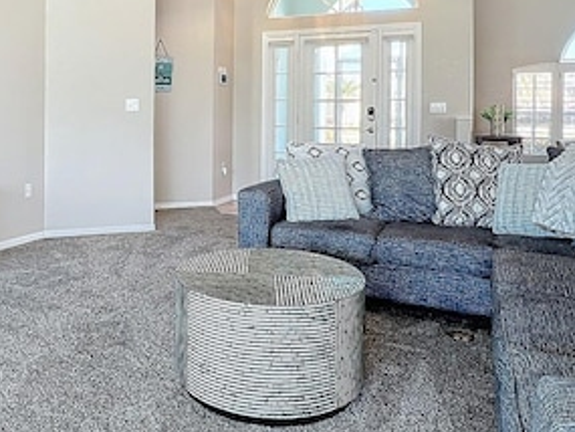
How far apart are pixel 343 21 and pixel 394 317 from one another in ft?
14.3

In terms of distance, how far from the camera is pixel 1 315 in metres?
2.97

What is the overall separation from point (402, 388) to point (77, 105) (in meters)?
3.40

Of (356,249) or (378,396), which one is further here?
(356,249)

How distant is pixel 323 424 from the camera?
2.16 meters

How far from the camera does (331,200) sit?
11.2 ft

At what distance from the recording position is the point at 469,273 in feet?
10.0

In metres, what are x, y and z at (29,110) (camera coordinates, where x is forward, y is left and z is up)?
(4.31, 2.04, 0.83)

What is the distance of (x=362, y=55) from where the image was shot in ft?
21.6

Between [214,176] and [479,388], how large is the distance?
172 inches

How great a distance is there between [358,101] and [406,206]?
3.40m

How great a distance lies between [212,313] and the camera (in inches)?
81.6

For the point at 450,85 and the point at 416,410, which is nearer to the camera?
the point at 416,410

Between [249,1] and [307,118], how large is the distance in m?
1.58

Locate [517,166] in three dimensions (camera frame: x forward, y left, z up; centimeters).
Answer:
(335, -121, 30)

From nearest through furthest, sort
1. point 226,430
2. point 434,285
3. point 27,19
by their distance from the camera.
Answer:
1. point 226,430
2. point 434,285
3. point 27,19

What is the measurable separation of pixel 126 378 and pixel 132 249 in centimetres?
211

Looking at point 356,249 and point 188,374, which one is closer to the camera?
point 188,374

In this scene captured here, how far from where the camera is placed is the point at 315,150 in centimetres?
368

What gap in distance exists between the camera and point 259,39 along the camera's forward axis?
6.81 meters

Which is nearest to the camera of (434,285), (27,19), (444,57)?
(434,285)

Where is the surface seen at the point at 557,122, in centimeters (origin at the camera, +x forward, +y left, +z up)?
(807, -344, 129)

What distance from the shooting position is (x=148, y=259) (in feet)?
13.6
